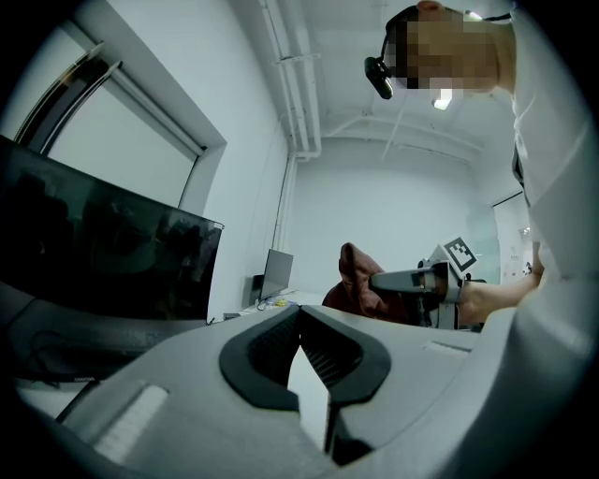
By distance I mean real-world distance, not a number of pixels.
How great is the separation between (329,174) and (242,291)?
204.9cm

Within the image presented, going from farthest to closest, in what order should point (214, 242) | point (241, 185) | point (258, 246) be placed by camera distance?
point (258, 246), point (241, 185), point (214, 242)

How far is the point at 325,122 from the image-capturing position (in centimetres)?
202.0

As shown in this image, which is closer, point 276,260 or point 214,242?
point 214,242

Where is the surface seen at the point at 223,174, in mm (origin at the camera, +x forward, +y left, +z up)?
(735, 442, 368)

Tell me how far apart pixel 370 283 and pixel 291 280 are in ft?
5.893

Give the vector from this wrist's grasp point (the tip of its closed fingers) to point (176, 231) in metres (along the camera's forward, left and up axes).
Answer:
(0.127, 0.258, 0.064)

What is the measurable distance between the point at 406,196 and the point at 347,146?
1.345 meters

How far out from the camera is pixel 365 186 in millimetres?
2015

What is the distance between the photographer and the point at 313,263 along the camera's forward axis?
1.907 metres

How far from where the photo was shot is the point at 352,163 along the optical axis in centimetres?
213.2

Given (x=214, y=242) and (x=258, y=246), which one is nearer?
(x=214, y=242)

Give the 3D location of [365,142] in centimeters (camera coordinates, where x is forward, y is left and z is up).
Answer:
(219.2, -124.5, 175.2)

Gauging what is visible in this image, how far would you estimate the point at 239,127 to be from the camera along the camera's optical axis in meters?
0.790

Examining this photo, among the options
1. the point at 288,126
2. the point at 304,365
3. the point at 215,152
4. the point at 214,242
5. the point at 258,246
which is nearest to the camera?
the point at 214,242

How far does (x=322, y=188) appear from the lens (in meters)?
2.106

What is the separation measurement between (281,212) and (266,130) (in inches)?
37.77

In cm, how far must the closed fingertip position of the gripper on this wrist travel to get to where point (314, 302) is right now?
144.9

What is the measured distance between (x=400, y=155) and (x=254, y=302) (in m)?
3.149

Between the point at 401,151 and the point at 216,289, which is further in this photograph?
the point at 401,151

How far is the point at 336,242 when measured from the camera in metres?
1.915

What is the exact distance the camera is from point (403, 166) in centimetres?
199.1

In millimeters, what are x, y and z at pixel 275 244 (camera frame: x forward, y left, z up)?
(1724, 281, -97)

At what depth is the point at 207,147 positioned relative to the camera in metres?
0.727

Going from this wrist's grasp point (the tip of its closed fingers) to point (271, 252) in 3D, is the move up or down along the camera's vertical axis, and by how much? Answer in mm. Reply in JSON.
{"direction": "down", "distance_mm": 58}

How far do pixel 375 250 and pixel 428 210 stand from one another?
117.9 cm

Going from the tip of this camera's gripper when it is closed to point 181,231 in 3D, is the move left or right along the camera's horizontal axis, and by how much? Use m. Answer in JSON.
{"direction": "left", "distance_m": 0.253}
